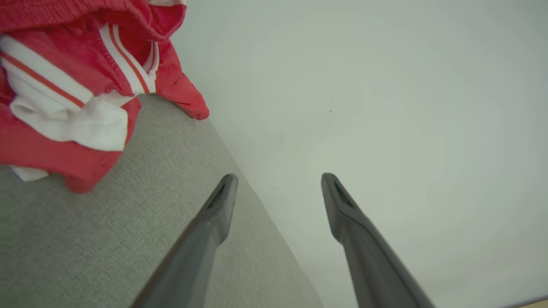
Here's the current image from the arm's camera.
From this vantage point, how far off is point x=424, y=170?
64.6 cm from the camera.
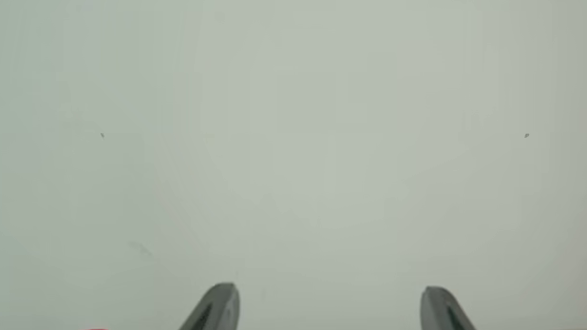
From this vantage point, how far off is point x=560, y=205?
59.1 cm from the camera.
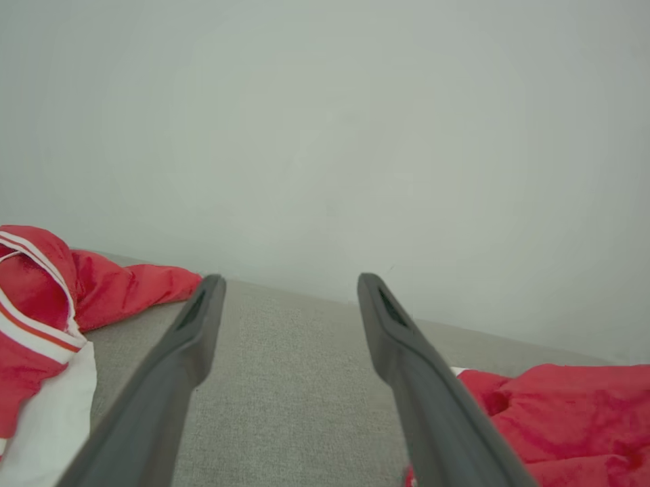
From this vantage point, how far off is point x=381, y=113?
54.8 cm from the camera.
